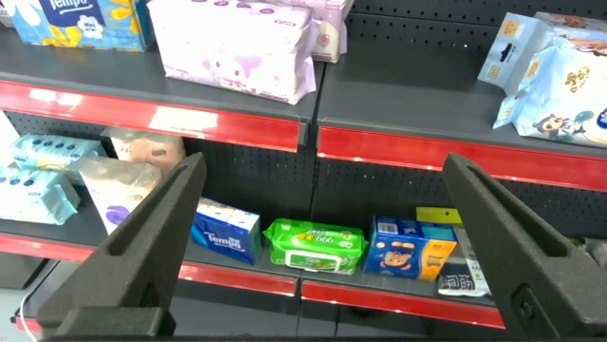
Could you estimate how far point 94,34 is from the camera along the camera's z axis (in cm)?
47.8

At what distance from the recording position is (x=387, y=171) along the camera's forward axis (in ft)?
2.496

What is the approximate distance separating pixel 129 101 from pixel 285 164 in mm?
437

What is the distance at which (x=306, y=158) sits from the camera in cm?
76.5

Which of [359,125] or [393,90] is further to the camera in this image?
[393,90]

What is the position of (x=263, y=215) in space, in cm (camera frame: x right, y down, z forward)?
(-10.0, 9.3, 77.5)

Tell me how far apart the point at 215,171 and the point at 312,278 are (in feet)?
1.273

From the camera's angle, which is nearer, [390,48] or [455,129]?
[455,129]

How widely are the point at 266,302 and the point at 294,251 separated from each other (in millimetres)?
440

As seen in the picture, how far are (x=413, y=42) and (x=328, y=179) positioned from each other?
36.7cm

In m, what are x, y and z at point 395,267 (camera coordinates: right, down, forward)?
(0.193, 0.188, 0.651)

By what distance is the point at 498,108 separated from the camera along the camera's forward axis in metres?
0.439

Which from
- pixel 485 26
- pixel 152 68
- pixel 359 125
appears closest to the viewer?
pixel 359 125

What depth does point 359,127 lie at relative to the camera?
38.0cm

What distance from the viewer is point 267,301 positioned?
965 mm

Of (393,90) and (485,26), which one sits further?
(485,26)

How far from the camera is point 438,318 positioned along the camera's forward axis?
67.9cm

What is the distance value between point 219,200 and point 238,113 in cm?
45.9

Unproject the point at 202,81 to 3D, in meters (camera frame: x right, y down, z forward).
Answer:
(-0.136, -0.131, 0.418)

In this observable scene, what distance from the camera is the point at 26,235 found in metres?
0.695

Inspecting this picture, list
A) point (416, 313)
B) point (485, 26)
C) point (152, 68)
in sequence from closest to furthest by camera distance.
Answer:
point (152, 68), point (485, 26), point (416, 313)

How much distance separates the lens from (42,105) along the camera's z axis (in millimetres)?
410

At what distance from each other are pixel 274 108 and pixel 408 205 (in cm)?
53.7
